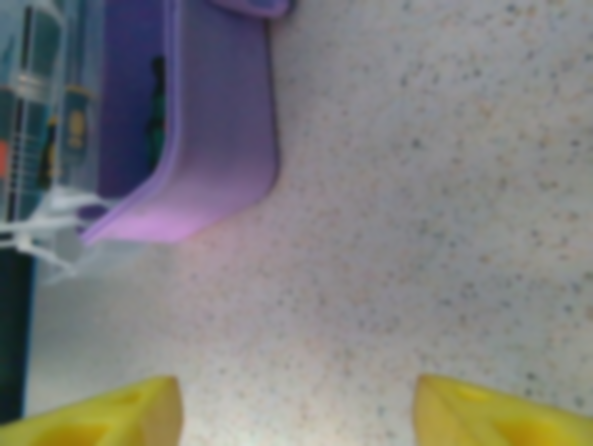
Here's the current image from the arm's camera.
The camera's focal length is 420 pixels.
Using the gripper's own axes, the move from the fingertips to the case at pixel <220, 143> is 3.8 cm left, 2.4 cm up and 14.5 cm forward.
